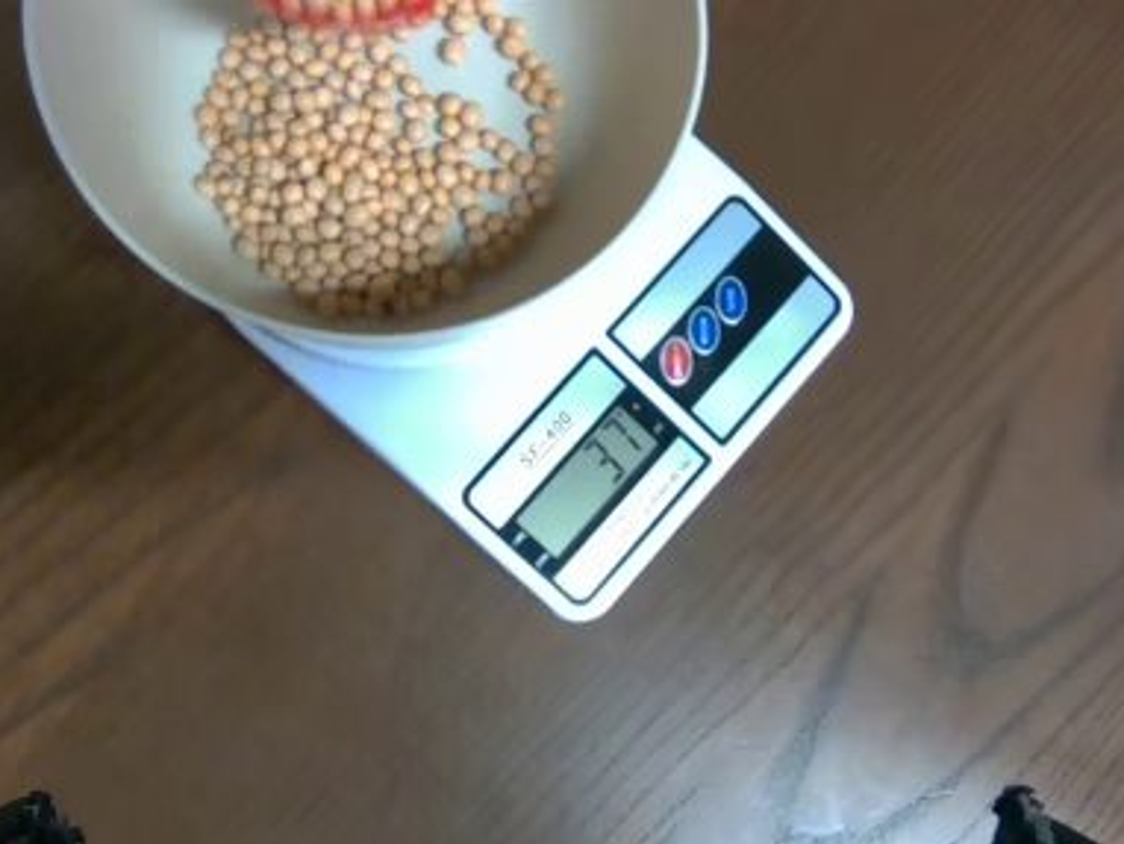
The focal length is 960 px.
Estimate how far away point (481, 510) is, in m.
0.309
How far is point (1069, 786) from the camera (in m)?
0.342
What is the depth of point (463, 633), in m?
0.326
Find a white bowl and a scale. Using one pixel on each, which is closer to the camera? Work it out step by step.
White bowl: at (119, 54), depth ≈ 25.3 cm
Scale: at (572, 436), depth ≈ 31.5 cm
Compare the depths: 25.3 < 31.5
Closer: white bowl
